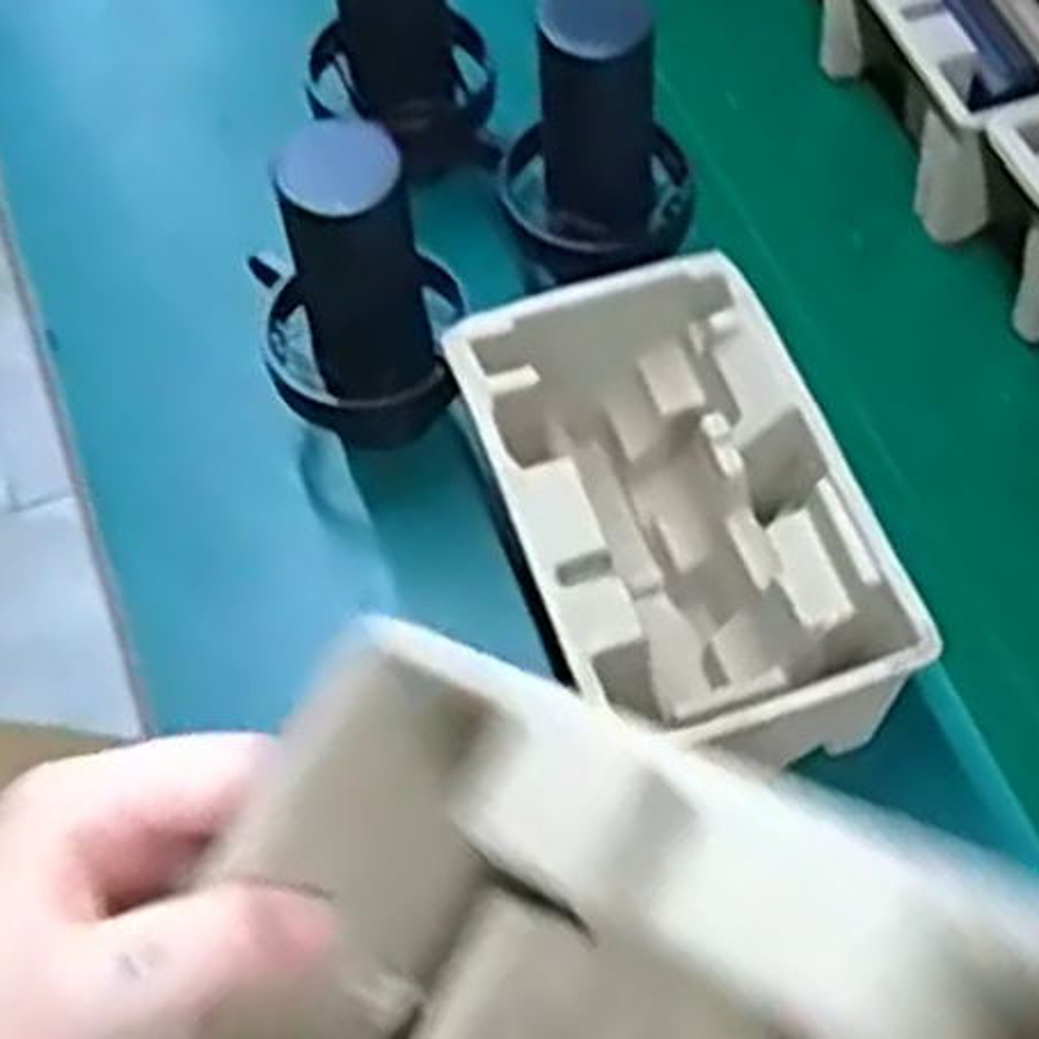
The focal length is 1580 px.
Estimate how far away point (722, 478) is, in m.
0.649
